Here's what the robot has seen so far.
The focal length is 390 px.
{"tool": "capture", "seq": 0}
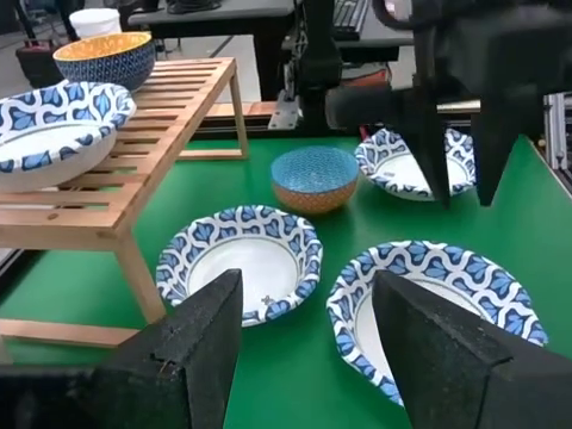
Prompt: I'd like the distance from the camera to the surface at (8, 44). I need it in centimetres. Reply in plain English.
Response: Close to 455.6 cm.

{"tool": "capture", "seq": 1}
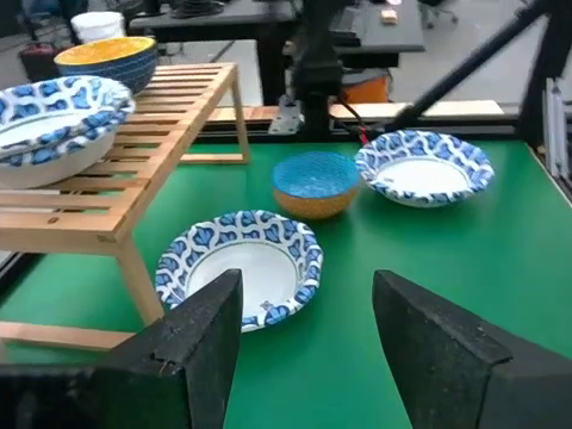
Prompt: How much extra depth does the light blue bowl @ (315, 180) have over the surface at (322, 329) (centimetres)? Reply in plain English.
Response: The light blue bowl @ (315, 180) is farther by 15.3 cm.

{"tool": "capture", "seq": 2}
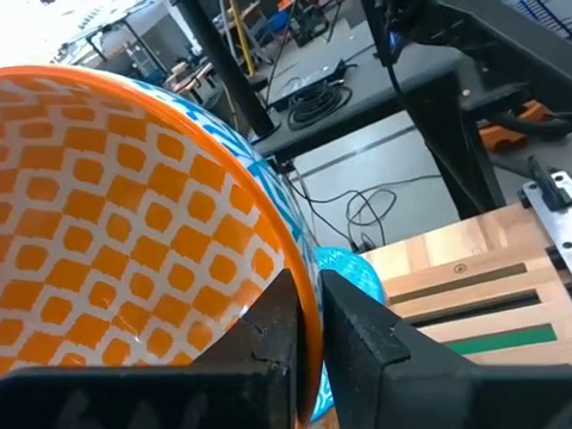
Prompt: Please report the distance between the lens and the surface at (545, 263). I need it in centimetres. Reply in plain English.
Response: About 26.6 cm from the camera.

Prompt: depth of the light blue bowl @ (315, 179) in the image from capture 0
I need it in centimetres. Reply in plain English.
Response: Approximately 55.4 cm.

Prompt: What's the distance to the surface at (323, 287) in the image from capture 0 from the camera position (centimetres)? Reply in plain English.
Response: Approximately 43.3 cm.

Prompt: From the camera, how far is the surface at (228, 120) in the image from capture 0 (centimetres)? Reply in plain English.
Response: It's 77.4 cm away.

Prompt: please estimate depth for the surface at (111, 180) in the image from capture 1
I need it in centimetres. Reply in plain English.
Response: That's 33.3 cm.

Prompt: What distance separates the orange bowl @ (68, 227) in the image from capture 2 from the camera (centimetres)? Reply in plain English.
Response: The camera is 14.5 cm from the orange bowl @ (68, 227) in the image from capture 2.

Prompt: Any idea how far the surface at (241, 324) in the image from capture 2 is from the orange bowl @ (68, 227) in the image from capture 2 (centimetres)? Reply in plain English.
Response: My estimate is 10.7 cm.

